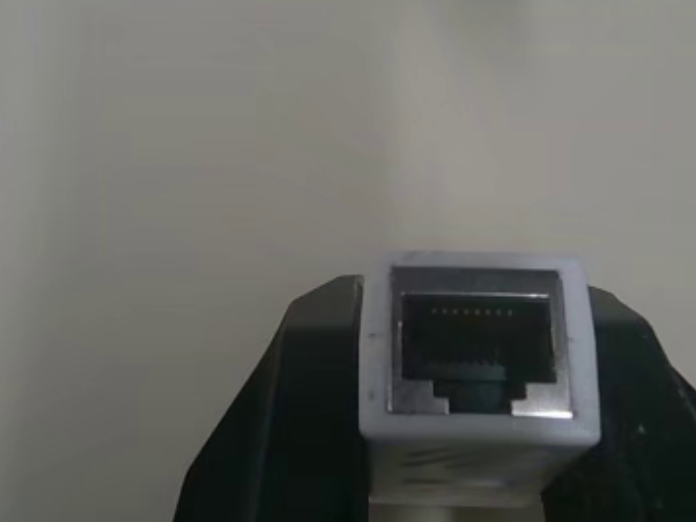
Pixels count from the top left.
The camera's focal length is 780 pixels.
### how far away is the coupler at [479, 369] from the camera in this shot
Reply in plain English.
The coupler at [479, 369] sits about 70 millimetres away.

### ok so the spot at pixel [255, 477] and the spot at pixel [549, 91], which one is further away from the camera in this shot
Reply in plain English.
That's the spot at pixel [549, 91].

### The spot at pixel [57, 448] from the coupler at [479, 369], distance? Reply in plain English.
54 millimetres or so.

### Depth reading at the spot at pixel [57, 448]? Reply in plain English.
It's roughly 94 millimetres from the lens.

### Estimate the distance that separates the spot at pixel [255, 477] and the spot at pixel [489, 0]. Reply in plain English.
It comes to 88 millimetres.

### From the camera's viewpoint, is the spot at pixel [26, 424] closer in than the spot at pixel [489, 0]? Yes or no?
Yes.

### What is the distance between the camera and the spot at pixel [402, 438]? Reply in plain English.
67 millimetres or so.

